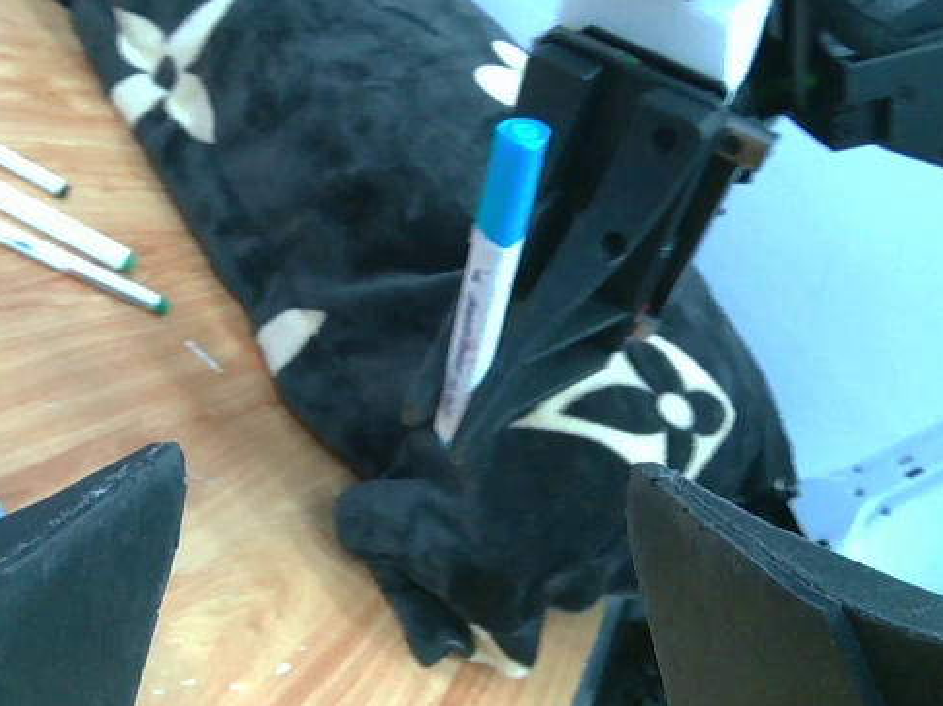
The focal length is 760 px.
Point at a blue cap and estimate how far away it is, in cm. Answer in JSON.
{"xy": [520, 140], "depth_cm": 17.5}
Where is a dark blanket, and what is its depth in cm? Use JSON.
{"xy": [309, 88], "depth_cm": 47.3}
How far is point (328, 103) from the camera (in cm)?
46.6
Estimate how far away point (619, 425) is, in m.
0.366
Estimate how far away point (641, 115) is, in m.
0.209
